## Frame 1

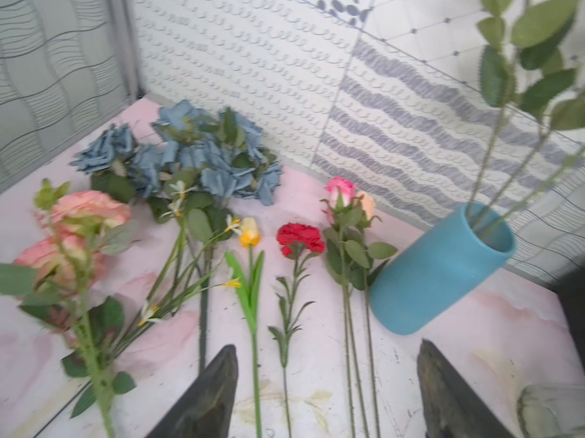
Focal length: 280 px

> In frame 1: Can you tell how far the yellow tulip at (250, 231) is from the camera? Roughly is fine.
Close to 430 mm.
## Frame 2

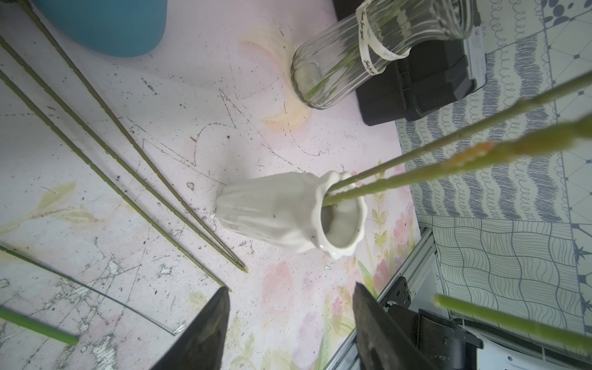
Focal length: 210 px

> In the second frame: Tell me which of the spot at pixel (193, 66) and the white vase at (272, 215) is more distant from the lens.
The spot at pixel (193, 66) is deeper.
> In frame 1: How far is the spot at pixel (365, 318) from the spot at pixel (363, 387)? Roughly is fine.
Approximately 86 mm.
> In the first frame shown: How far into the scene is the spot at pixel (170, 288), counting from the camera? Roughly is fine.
Depth: 379 mm.
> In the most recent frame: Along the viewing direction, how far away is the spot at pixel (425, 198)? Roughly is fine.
Its depth is about 620 mm.
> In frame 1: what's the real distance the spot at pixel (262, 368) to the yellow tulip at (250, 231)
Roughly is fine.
Straight line: 173 mm.
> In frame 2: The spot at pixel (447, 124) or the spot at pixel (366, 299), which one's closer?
The spot at pixel (366, 299) is nearer the lens.
